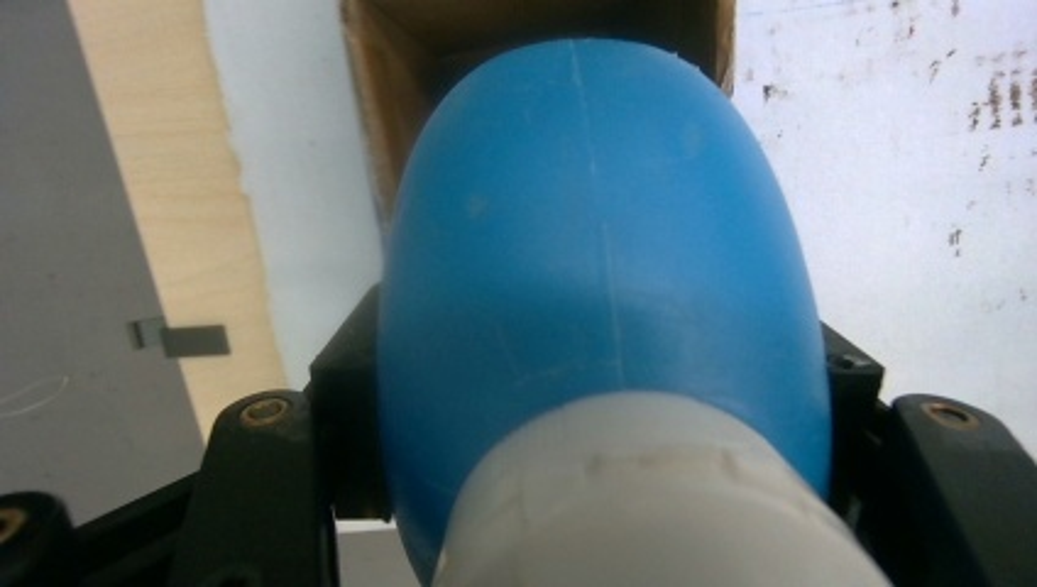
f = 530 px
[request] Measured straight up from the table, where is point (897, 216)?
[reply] 0.0 cm.
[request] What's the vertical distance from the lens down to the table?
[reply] 32.3 cm.
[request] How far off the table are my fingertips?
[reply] 21.6 cm.
